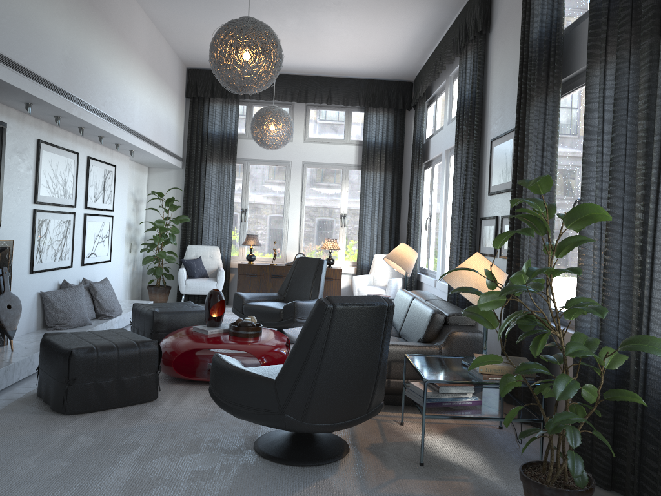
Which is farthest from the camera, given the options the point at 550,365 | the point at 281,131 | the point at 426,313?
the point at 281,131

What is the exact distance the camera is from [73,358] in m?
3.18

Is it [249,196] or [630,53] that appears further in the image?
[249,196]

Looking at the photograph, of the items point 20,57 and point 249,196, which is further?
point 249,196

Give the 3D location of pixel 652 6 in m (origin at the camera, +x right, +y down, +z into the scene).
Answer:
(1.34, -0.91, 2.38)

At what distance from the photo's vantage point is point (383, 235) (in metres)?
8.08

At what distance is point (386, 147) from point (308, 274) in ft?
9.61

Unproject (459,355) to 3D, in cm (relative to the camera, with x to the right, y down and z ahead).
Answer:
(78, 78, 344)

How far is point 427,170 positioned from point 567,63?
14.1 feet

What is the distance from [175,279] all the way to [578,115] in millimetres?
6163

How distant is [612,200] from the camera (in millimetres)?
2592

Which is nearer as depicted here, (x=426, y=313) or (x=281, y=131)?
(x=426, y=313)

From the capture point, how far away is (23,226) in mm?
4474

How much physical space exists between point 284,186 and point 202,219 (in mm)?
1252

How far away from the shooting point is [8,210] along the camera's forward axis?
13.9 feet

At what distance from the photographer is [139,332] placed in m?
4.93

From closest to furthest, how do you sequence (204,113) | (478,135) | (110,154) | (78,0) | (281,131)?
(78,0) < (478,135) < (110,154) < (281,131) < (204,113)

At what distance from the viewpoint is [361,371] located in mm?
2530

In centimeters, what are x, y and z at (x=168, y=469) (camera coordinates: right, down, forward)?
(-71, 108, 253)

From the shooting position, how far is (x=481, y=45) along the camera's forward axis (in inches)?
198

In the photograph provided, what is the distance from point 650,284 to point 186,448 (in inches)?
86.4

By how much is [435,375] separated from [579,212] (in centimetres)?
117

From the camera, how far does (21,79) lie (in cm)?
358
